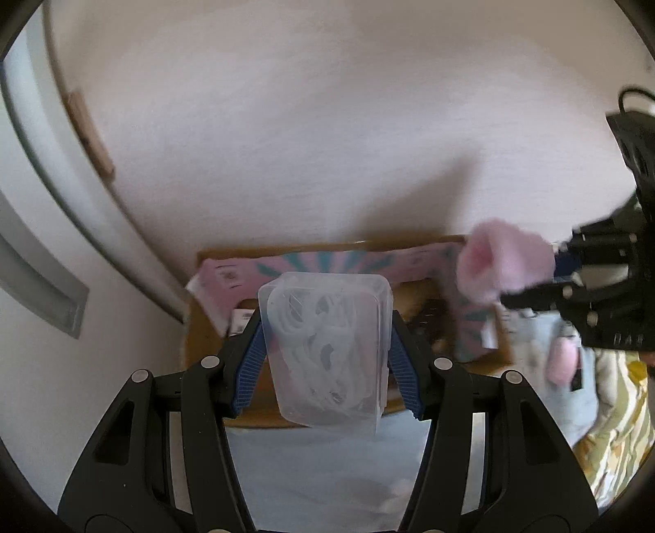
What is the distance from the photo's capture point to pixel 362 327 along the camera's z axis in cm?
10.3

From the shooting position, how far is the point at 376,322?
10.2 cm

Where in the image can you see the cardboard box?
(295, 250)

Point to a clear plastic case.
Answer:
(326, 349)

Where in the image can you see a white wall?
(307,123)

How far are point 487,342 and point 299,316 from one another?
0.744 feet

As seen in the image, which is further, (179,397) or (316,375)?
(316,375)

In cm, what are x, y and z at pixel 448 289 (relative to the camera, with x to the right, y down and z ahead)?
(15.3, 2.4, 28.7)

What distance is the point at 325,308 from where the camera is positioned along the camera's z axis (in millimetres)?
104

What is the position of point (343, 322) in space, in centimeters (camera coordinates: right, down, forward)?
(0.7, 2.2, 10.4)

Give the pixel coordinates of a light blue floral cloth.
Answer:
[328, 472]

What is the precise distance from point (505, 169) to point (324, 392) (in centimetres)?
26.4

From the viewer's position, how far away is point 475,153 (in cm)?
17.7

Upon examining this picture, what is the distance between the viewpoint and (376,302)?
3.96 inches

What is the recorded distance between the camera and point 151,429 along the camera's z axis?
4.9 cm

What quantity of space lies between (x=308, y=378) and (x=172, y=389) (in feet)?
0.21

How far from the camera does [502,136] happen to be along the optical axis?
162 mm

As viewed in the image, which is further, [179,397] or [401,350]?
[401,350]

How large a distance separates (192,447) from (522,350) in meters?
0.37

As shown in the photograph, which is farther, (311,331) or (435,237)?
(435,237)

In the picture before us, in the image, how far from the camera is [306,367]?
10.9 cm
